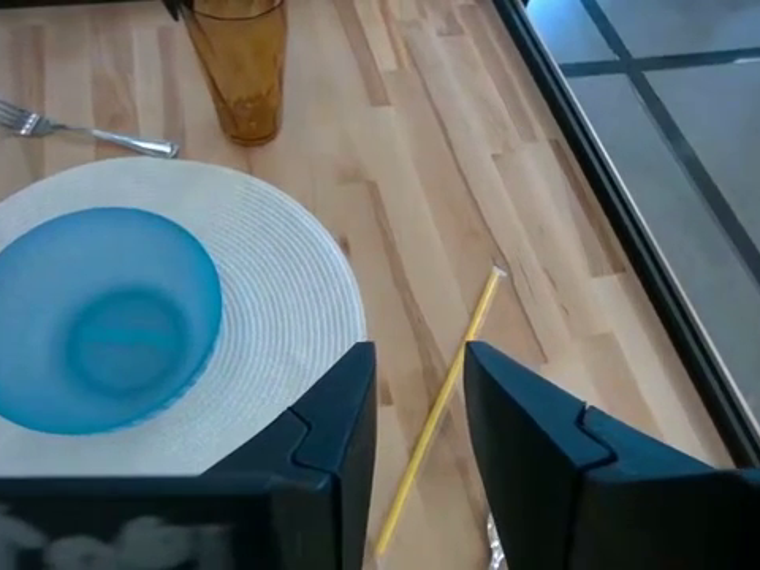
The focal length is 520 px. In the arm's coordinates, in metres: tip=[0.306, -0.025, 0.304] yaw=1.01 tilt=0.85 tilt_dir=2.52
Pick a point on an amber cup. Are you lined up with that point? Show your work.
Amber cup: pixel (235, 26)
Going straight down, the gripper lands at: (366, 503)
Gap right in the picture ≈ -0.111 m
Gap up in the picture ≈ 0.316 m
Picture right, in the arm's axes = (cos(yaw), sin(yaw)) = (cos(1.01), sin(1.01)) = (0.532, 0.847)
Picture up, in the arm's axes = (-sin(yaw), cos(yaw)) = (-0.847, 0.532)
Move = gap right × picture right + gap up × picture up = -0.111 × (0.532, 0.847) + 0.316 × (-0.847, 0.532) = (-0.327, 0.074) m
Goal = tip + move = (0.306, -0.025) + (-0.327, 0.074) = (-0.021, 0.049) m
Length of the move = √((-0.327)² + 0.074²) = 0.335 m
Lined up (within 0.02 m)? 0.335 ≥ 0.02, so no
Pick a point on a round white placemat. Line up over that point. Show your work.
Round white placemat: pixel (292, 330)
Going straight down, the gripper lands at: (366, 503)
Gap right in the picture ≈ -0.066 m
Gap up in the picture ≈ 0.137 m
Picture right, in the arm's axes = (cos(yaw), sin(yaw)) = (cos(1.01), sin(1.01)) = (0.532, 0.847)
Picture up, in the arm's axes = (-sin(yaw), cos(yaw)) = (-0.847, 0.532)
Move = gap right × picture right + gap up × picture up = -0.066 × (0.532, 0.847) + 0.137 × (-0.847, 0.532) = (-0.151, 0.017) m
Goal = tip + move = (0.306, -0.025) + (-0.151, 0.017) = (0.155, -0.008) m
Length of the move = √((-0.151)² + 0.017²) = 0.152 m
Lined up before moving (within 0.02 m)? 0.152 ≥ 0.02, so no
